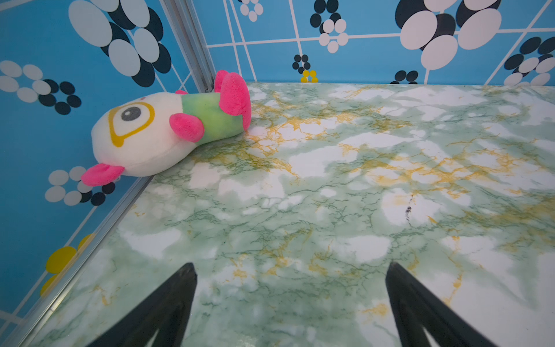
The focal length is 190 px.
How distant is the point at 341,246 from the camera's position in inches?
7.45

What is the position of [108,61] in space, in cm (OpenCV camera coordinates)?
(-25.3, -13.0, 27.0)

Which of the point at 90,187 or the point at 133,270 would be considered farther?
the point at 90,187

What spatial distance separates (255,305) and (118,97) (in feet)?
1.068

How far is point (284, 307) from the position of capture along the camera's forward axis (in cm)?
16.2

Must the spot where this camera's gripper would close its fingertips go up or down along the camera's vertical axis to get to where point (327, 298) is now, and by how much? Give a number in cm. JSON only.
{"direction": "down", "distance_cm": 5.7}

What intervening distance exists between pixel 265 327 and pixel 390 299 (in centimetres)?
11.3

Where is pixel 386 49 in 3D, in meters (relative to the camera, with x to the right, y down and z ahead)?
(0.184, -0.197, 0.368)

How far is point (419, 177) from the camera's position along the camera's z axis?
23.1cm

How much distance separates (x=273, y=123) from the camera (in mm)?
321

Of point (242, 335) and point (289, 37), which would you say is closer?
point (242, 335)

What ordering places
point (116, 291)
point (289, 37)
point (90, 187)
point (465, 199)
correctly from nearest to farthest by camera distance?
point (116, 291) < point (465, 199) < point (90, 187) < point (289, 37)

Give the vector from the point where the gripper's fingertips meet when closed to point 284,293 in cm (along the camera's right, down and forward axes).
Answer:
(-0.3, 5.6, 7.5)

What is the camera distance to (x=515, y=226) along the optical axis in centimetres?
18.5

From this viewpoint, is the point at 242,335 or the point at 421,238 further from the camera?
the point at 421,238

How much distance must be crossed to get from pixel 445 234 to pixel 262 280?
7.00 inches

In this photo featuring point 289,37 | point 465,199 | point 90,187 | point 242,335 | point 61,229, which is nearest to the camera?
point 242,335

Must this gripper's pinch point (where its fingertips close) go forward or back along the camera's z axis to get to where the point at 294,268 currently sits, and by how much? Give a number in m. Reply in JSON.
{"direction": "forward", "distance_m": 0.086}

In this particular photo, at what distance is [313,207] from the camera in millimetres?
219

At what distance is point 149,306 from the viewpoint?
67mm

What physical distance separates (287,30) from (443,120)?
1.007 ft

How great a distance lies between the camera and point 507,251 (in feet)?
0.563

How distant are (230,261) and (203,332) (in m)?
0.052

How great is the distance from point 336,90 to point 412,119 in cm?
13.7

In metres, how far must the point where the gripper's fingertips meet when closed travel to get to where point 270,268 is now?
0.100

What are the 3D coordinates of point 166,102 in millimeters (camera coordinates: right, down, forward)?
(-150, -67, 237)

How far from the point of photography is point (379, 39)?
35.9 centimetres
